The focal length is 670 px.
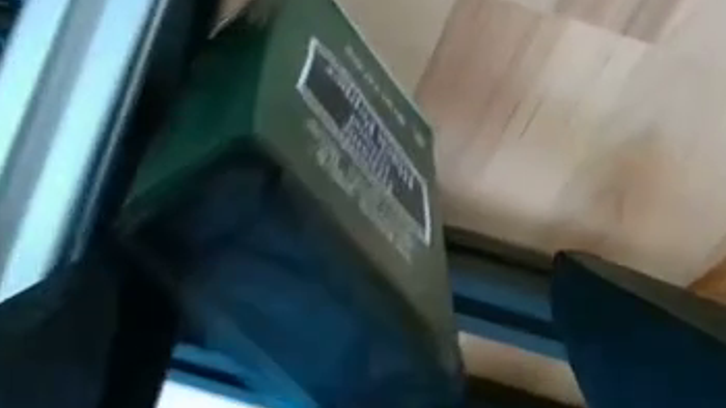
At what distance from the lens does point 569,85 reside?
0.168 metres

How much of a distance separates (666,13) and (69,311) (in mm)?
139

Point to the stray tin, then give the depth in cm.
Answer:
[312,195], 9.9 cm

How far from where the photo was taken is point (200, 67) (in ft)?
0.436

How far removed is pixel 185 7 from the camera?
12.2 cm

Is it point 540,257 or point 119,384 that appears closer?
point 119,384

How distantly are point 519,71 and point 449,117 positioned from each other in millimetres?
20

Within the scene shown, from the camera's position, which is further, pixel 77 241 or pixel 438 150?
pixel 438 150

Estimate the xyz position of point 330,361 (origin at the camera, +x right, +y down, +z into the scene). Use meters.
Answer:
(-0.005, 0.025, 0.110)

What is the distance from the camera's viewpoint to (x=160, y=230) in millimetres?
97

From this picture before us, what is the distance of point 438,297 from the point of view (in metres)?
0.121

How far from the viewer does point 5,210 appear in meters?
0.093

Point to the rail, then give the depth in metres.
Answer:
(84, 50), 0.098 metres

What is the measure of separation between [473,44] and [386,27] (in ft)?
0.068

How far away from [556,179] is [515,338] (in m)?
0.046

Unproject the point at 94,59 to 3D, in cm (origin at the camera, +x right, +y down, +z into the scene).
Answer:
(-4.1, -2.2, 9.8)

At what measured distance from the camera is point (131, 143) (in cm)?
11.2

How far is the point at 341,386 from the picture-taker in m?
0.112

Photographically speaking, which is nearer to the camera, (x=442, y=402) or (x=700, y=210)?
(x=442, y=402)
